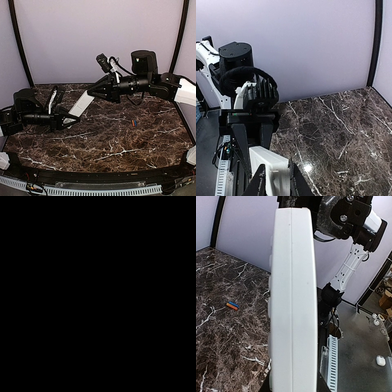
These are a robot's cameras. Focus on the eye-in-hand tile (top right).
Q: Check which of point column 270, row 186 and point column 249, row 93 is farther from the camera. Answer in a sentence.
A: It's point column 249, row 93.
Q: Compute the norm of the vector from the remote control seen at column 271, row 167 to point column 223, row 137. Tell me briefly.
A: Looks like 22.3 inches.
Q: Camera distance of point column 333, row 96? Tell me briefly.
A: Around 28.9 inches.
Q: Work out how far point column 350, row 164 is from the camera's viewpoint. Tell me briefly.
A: Roughly 16.9 inches.
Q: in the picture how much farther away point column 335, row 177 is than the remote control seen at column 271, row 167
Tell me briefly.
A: About 12.0 inches.
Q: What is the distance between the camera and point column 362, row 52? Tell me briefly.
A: 27.5 inches, roughly.
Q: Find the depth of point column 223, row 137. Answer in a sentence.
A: That's 21.9 inches.
